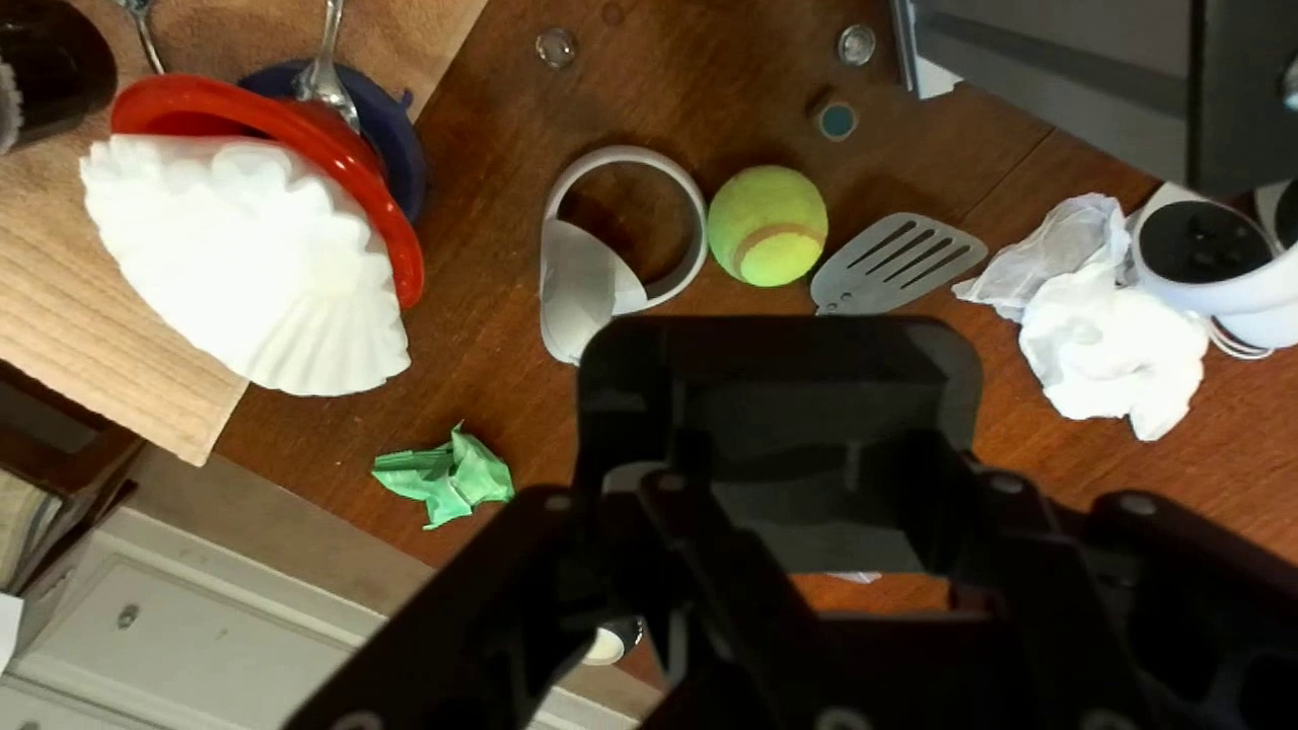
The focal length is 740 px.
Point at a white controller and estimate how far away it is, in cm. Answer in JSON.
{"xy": [576, 288], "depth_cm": 36.0}
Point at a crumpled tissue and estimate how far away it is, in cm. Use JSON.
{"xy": [1106, 346], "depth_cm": 43.1}
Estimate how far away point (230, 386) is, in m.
0.50
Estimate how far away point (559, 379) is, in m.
0.49
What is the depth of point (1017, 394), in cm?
48.6
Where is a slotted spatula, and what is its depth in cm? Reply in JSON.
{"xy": [898, 266], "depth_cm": 42.0}
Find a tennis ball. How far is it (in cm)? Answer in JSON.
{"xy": [768, 224], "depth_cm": 36.2}
